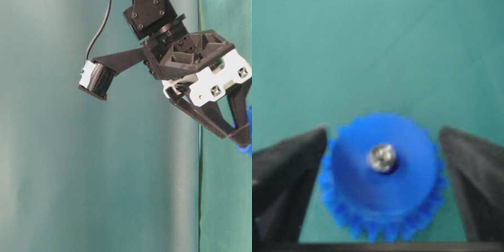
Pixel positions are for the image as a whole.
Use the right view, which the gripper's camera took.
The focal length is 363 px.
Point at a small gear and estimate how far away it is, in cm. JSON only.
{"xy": [383, 174], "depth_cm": 16.4}
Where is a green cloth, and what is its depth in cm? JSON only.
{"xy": [387, 40], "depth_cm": 24.8}
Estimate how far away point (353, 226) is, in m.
0.167
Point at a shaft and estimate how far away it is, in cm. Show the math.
Pixel: (382, 157)
Endpoints: (367, 159), (396, 159)
Size in the image = 396 − 367 = 29 px
Physical size ≈ 1.3 cm
Distance = focal length × physical size / size in the image = 363 × 1.3 / 29 = 16.3 cm
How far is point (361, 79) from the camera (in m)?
0.234
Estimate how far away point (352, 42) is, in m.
0.246
